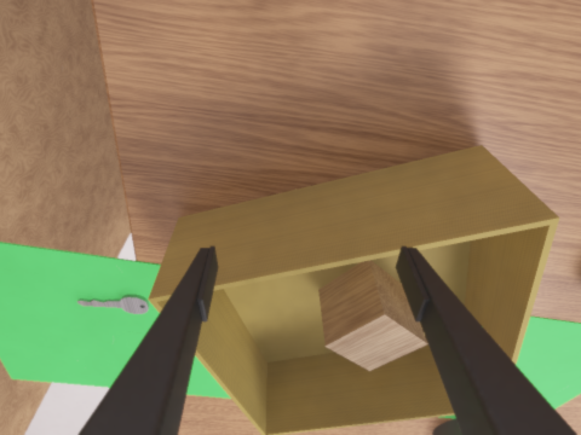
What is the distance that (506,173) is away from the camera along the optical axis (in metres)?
0.163

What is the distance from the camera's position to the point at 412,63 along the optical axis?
15.9 cm

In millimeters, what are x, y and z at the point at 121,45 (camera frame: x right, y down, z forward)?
(-77, -78, 150)

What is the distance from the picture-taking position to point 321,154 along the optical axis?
0.615 feet

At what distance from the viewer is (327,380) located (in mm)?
291

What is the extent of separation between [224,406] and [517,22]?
0.423 meters

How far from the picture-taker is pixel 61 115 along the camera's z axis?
2.369 ft

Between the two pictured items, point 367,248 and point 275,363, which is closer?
point 367,248

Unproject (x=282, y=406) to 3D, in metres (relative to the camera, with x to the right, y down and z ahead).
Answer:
(-0.007, 0.160, 0.283)

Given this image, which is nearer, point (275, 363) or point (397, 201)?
point (397, 201)

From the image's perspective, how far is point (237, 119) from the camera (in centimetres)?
17.3

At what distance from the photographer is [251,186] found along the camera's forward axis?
0.653ft

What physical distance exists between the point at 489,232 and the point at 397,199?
0.043 m

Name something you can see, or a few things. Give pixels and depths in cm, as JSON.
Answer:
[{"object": "block", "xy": [368, 317], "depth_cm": 20.4}, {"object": "key", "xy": [125, 303], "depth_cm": 25.7}, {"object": "bin", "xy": [346, 227], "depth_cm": 16.3}]

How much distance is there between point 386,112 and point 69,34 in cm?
84.1

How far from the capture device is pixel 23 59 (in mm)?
590

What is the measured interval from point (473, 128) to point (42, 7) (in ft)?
2.646
